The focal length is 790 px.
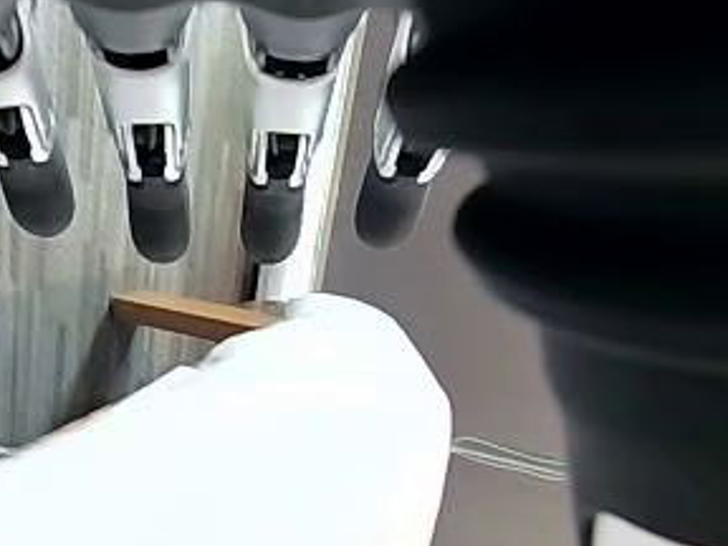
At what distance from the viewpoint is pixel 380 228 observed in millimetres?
181

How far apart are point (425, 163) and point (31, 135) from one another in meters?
0.072

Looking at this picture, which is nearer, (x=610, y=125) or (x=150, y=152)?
(x=610, y=125)

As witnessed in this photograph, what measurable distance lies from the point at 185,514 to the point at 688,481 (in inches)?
17.24

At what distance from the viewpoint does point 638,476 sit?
71 millimetres

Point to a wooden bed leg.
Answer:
(193, 312)

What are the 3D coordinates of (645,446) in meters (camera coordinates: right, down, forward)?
(0.024, 0.015, 0.069)

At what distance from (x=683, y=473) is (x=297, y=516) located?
467 mm

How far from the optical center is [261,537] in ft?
1.539

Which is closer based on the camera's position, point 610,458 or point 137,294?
point 610,458

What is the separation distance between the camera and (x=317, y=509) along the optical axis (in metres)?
0.522

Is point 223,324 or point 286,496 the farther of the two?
point 223,324

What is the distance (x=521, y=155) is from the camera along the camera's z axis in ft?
0.211

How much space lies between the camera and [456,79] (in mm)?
65

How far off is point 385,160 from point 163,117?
4.3 centimetres

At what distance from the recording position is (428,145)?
0.072 meters

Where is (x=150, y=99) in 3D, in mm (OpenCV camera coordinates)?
(-39, -31, 150)

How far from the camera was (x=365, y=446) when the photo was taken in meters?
0.654
